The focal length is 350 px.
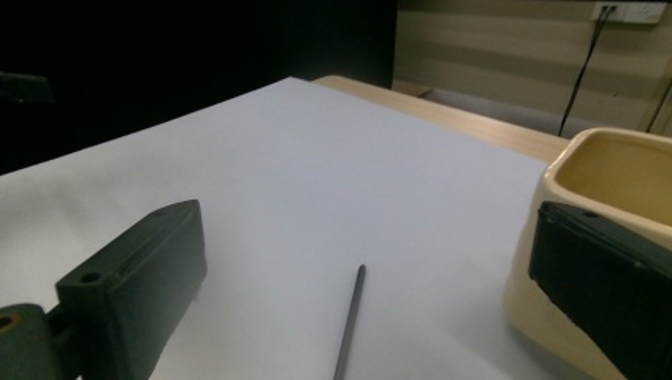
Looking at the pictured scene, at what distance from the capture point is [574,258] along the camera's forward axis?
0.071m

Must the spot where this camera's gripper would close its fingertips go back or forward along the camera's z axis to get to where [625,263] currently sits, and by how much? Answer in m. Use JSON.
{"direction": "back", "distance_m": 0.052}

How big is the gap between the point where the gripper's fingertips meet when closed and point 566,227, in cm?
5.7

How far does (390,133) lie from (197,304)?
0.990 feet

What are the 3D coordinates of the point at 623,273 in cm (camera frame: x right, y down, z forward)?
(5.2, 1.5, 6.1)

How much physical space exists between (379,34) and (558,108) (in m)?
0.754

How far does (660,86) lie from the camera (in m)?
1.098

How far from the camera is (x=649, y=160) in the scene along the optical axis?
0.186m

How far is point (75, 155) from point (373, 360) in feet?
1.632

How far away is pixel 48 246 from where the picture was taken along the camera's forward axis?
12.82 inches

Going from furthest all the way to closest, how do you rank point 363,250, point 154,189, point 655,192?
point 154,189 > point 363,250 > point 655,192

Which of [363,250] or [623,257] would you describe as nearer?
[623,257]

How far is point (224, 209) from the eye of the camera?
348mm

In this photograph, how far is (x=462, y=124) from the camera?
19.37 inches

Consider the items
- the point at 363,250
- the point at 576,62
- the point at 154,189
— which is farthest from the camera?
the point at 576,62

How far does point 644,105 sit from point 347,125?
1239 mm

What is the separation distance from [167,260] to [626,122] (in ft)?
5.160

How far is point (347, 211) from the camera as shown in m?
0.328

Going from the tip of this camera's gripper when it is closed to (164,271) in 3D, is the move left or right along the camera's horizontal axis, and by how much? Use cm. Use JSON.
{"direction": "left", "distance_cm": 4.4}

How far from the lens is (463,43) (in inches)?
58.60

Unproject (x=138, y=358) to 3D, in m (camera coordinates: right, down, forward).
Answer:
(-0.036, 0.031, 0.062)

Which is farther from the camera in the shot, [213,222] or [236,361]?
[213,222]

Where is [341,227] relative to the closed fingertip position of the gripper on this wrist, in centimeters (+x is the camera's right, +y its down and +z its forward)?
(-0.3, 2.8, 19.9)

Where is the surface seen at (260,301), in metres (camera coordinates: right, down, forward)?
(-0.055, 0.083, 0.254)

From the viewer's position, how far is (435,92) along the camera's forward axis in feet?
6.108

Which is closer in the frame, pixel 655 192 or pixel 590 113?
pixel 655 192

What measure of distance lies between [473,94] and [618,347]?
1674mm
